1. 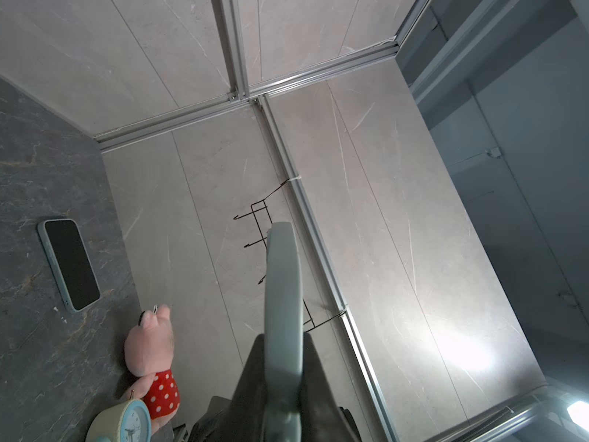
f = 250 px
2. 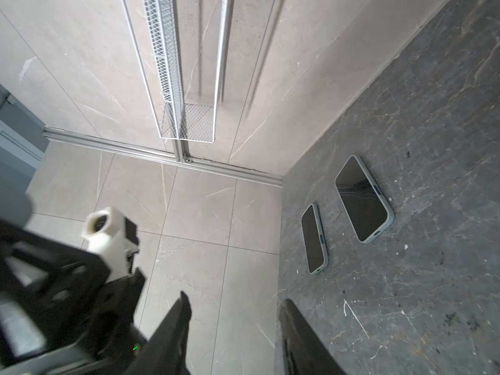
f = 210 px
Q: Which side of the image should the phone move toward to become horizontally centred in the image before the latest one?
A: Right
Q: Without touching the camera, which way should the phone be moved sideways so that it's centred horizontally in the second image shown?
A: Left
